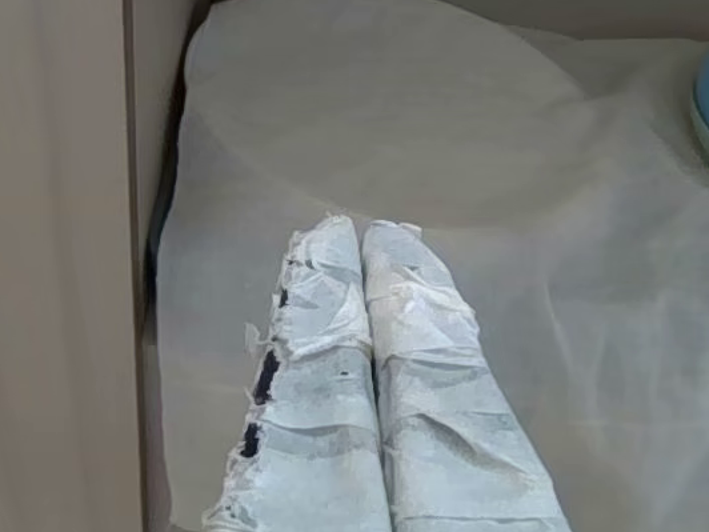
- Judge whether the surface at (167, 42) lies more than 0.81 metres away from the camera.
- no
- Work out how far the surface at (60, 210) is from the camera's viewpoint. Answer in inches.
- Estimated at 13.6 inches.
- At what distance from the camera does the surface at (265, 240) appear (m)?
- Depth: 0.419 metres.
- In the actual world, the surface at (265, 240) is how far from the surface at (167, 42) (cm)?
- Roughly 10.9 centimetres.
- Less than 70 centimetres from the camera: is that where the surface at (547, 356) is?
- yes
